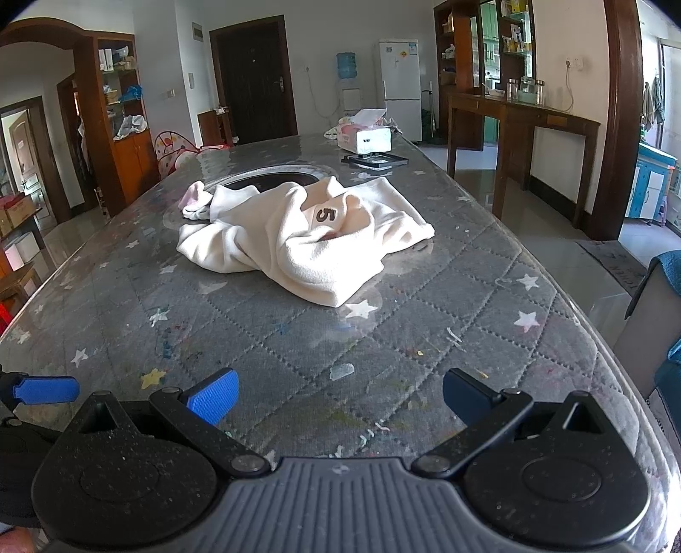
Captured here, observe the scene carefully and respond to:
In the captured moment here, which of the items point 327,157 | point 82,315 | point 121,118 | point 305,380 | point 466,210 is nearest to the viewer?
point 305,380

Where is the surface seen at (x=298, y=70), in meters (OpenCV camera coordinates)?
(-0.548, -2.919, 3.284)

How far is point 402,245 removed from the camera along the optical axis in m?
0.29

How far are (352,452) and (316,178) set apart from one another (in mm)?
475

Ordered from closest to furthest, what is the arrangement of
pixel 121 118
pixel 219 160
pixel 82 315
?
pixel 82 315 → pixel 219 160 → pixel 121 118

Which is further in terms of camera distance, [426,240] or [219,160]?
[219,160]

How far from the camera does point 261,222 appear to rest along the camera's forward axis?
29.5 centimetres

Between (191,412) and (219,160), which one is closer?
(191,412)

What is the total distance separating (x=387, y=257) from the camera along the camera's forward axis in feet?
0.96

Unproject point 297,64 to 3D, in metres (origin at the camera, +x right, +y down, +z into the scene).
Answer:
(-0.558, -2.999, 3.234)

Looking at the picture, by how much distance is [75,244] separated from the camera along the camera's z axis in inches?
89.30

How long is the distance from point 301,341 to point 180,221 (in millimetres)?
350

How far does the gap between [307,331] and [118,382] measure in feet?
0.50

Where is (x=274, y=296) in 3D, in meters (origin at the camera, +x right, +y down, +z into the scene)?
(-0.055, -0.001, 0.258)

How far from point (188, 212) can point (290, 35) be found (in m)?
4.13

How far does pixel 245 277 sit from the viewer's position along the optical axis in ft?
0.94

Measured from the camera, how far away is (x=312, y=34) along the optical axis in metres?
2.99

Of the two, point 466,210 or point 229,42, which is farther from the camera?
point 229,42

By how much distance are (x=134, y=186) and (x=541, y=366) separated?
360.4cm

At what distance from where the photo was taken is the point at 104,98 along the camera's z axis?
197.6 centimetres

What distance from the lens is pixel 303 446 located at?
0.15m

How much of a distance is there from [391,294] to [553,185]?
2406 mm

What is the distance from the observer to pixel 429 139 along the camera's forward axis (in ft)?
11.95
